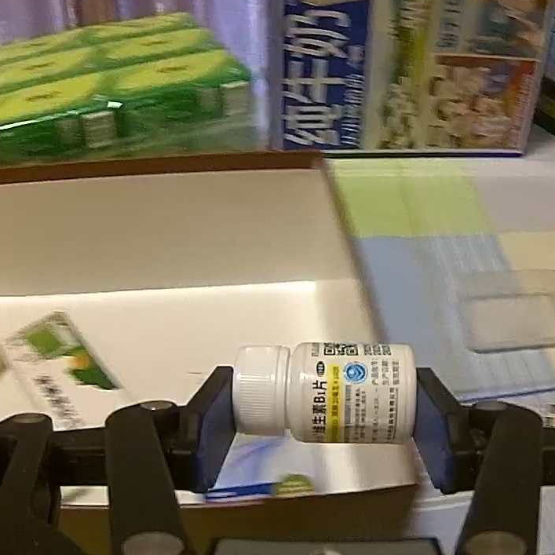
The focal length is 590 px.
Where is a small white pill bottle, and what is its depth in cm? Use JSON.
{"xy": [329, 392], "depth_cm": 12.9}
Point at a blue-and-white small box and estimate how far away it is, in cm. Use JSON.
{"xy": [407, 41], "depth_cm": 53.1}
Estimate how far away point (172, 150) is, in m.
0.526
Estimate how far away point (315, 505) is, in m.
0.205
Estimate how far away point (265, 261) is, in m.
0.434
